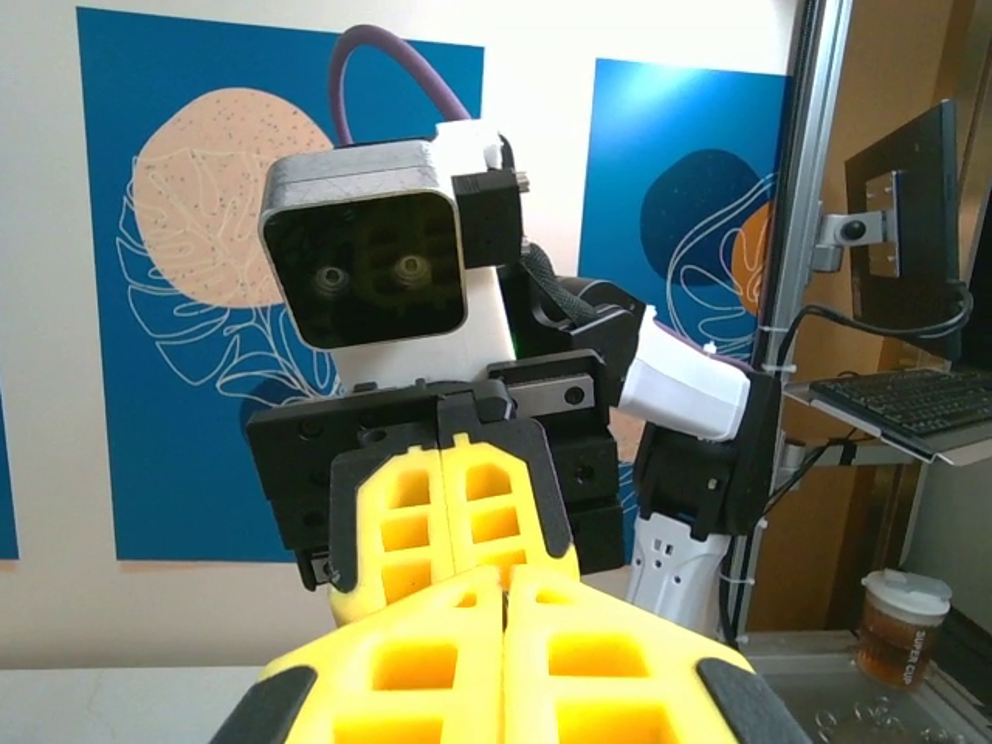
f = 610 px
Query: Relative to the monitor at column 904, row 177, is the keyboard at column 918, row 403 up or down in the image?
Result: down
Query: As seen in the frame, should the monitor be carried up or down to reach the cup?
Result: down
